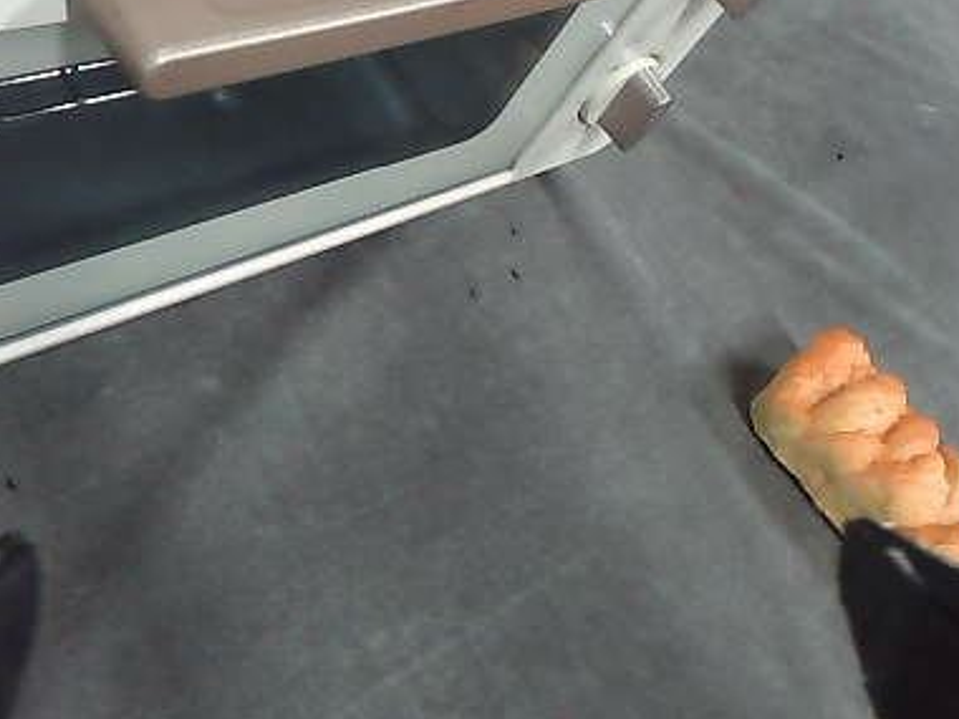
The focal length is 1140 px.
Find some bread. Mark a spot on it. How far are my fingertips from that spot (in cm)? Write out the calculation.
Where the fingertips would meet: pixel (452, 559), depth ≈ 12.3 cm
Bread: pixel (836, 420), depth ≈ 45.3 cm
Forward = object depth - fingertip depth = 45.3 - 12.3 = 33.0 cm
Right of the fingertips ≈ 15.4 cm
Down from the fingertips ≈ 2.4 cm
Total distance = √(forward² + right² + down²) = √(33.0² + 15.4² + 2.4²) = 36.5 cm
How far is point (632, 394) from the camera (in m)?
0.467
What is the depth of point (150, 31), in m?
0.206
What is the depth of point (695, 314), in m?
0.507
